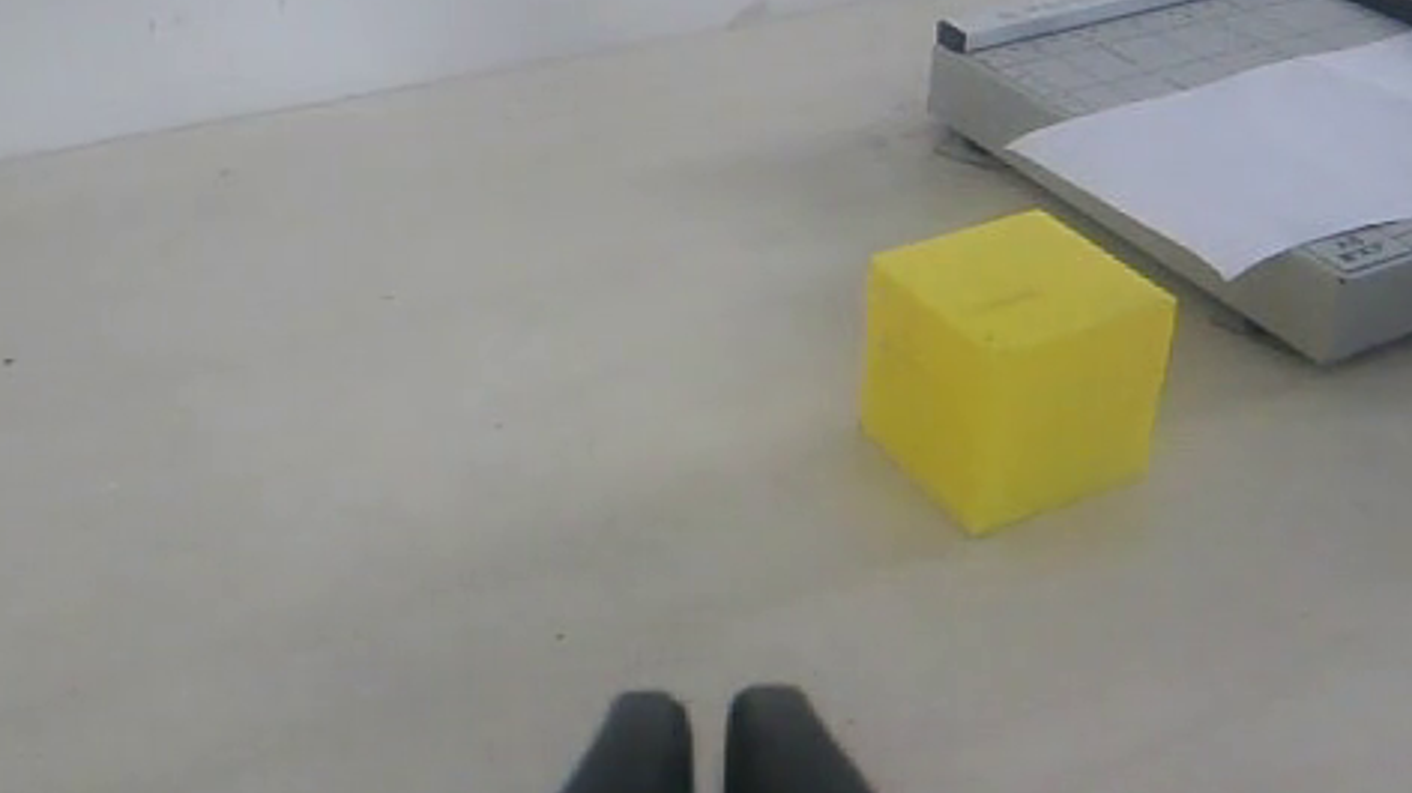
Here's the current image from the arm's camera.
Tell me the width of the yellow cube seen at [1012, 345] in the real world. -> 89 millimetres.
